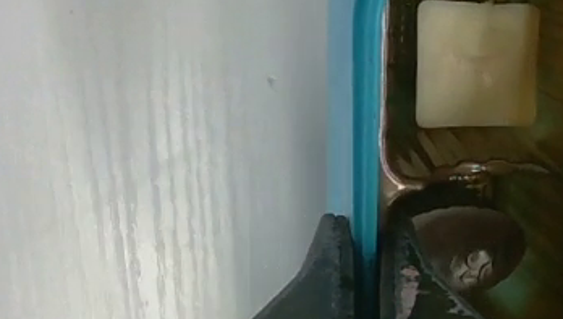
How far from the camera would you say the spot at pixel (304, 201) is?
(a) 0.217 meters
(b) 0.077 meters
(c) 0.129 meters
a
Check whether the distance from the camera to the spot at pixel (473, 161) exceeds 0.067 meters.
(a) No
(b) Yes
b
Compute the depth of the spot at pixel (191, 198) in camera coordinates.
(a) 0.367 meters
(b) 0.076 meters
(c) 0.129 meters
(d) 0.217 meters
d
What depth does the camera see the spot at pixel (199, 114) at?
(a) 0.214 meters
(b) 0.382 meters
a
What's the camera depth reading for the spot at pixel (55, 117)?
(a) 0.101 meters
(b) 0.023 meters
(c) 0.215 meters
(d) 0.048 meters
c
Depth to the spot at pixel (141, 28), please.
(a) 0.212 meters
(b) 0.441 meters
a
